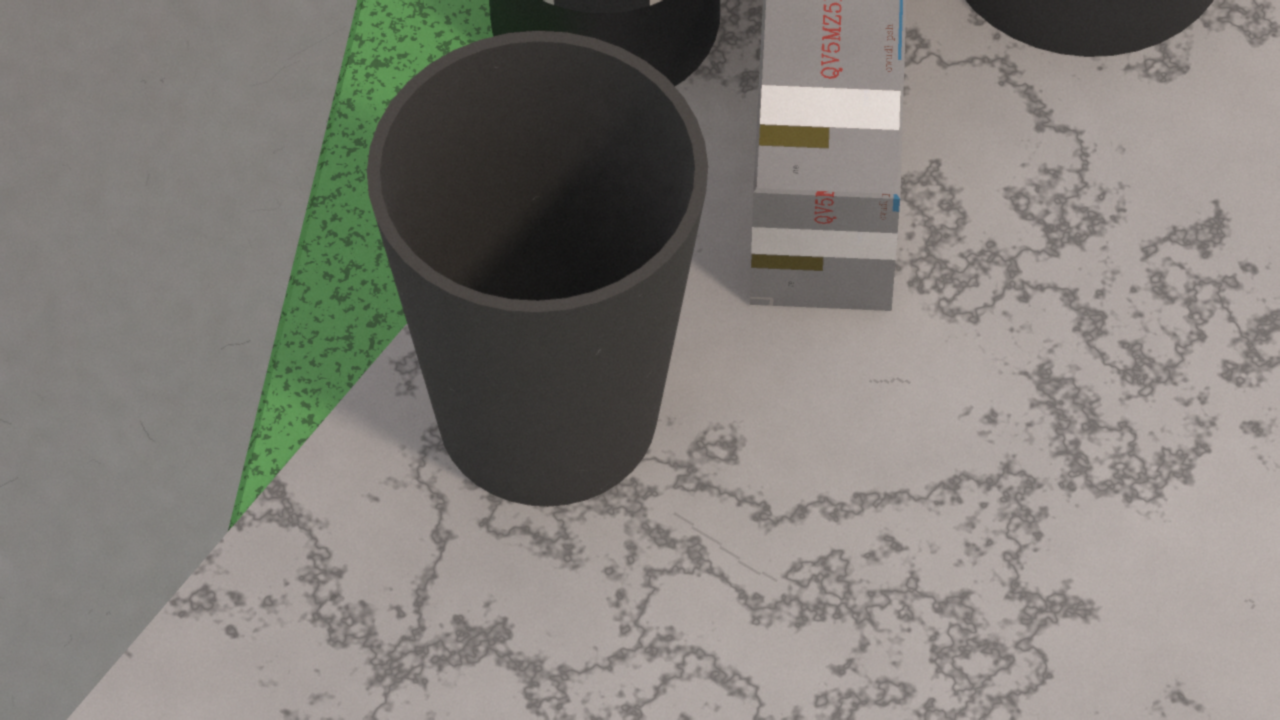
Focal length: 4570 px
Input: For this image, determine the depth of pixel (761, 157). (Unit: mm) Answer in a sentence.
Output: In this image, the depth of pixel (761, 157) is roughly 1101mm.
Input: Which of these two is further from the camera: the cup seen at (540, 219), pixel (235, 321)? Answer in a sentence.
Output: Measured from the camera, the farther of the cup seen at (540, 219) and pixel (235, 321) is pixel (235, 321).
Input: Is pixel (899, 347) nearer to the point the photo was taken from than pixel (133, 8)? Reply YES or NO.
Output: YES
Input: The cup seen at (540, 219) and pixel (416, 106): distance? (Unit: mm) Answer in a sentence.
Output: The cup seen at (540, 219) and pixel (416, 106) sit about 64mm from each other.
